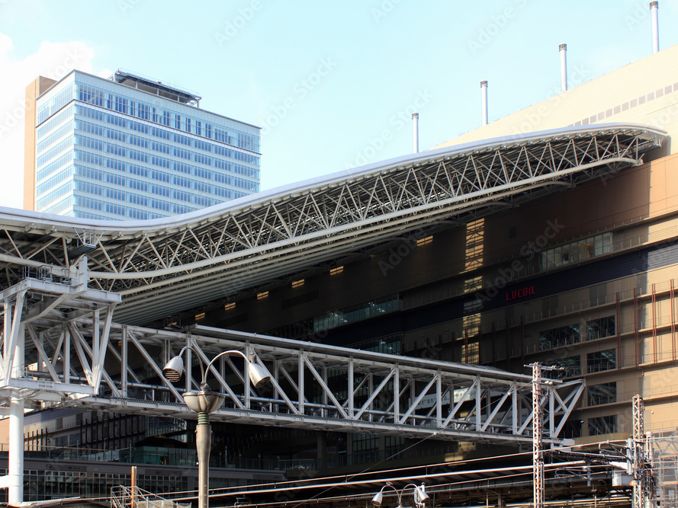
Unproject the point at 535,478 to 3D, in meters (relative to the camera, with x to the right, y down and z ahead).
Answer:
(7.55, 8.67, 33.99)

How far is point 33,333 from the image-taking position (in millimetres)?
43049

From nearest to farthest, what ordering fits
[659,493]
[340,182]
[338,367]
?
[659,493], [340,182], [338,367]

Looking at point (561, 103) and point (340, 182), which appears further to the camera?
point (561, 103)

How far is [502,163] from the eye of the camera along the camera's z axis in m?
54.7

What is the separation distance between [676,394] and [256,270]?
28.6 meters

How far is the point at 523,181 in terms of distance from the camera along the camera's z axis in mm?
55442

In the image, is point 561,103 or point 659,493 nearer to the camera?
point 659,493

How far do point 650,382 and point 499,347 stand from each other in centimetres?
1189

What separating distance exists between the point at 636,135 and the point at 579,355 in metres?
15.2

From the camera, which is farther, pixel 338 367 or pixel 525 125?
pixel 525 125

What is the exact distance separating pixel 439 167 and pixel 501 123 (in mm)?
23566

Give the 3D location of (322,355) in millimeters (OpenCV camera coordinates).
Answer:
(-1044, 6311, 54872)

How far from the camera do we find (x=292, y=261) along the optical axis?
6243cm

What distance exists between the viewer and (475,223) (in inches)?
2629

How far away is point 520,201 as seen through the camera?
212ft

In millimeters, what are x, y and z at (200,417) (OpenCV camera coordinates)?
(-2825, 3355, 18038)

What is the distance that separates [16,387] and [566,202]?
3878 cm

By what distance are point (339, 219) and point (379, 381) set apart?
24.0 meters

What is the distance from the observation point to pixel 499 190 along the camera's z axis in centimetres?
5478

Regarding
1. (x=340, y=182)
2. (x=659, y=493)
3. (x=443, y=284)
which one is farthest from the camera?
(x=443, y=284)

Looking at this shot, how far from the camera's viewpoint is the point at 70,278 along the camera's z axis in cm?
4181

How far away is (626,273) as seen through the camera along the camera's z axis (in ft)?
192
